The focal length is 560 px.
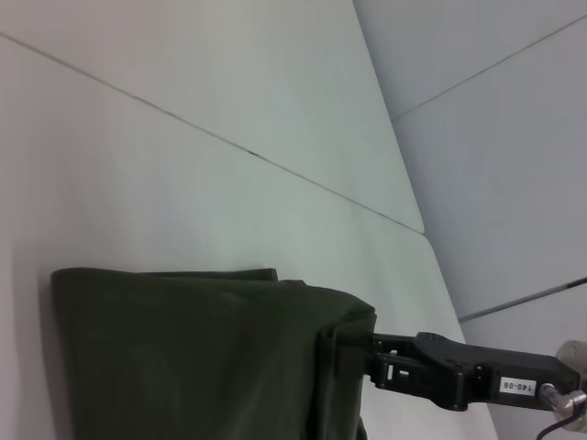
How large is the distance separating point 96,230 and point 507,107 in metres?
0.752

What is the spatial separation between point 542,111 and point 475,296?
306 mm

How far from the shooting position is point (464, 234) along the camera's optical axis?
2.998 feet

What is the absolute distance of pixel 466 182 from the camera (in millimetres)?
924

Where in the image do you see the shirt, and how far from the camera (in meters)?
[184, 358], 0.325 meters

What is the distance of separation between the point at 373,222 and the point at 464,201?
0.251 metres

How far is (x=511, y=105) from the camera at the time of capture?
900mm

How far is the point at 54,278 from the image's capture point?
1.000ft

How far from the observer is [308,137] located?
0.679 meters

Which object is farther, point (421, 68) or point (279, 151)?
point (421, 68)

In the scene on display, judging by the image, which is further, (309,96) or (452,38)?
(452,38)

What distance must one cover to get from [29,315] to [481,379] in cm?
29.7

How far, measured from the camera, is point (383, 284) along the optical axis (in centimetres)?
69.1

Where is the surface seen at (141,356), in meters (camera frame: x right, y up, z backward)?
(-0.079, -0.072, -0.304)

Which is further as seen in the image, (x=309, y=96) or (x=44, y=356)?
(x=309, y=96)

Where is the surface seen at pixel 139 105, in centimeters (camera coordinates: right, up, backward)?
(-11.3, 9.1, -43.2)

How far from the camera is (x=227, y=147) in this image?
20.17 inches

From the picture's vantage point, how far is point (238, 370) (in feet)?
1.146
